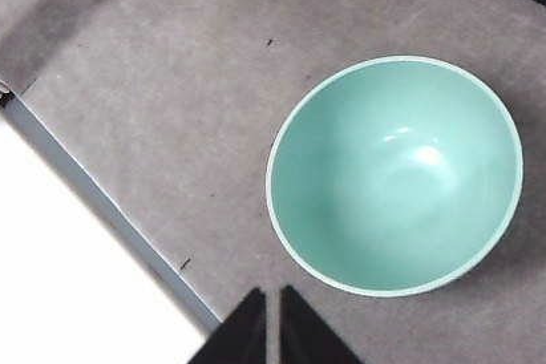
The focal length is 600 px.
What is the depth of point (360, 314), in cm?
31.6
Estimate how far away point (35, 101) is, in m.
0.47
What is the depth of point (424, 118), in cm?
33.2
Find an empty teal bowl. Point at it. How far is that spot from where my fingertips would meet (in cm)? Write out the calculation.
Where the fingertips would meet: pixel (274, 306), depth ≈ 12.3 cm
Empty teal bowl: pixel (395, 176), depth ≈ 33.6 cm
Ahead = object depth - fingertip depth = 33.6 - 12.3 = 21.3 cm
Right of the fingertips ≈ 6.9 cm
Down from the fingertips ≈ -2.2 cm
Distance = √(ahead² + right² + down²) = √(21.3² + 6.9² + (-2.2)²) = 22.5 cm
